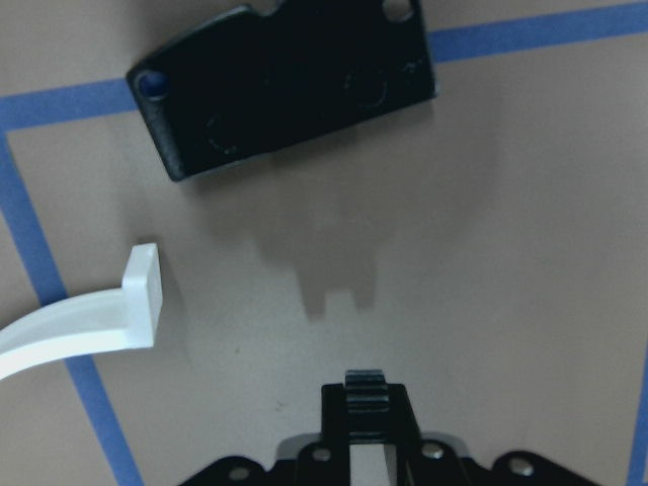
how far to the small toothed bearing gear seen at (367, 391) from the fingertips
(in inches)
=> 0.7 in.
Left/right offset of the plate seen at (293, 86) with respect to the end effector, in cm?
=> 2.2 cm left.
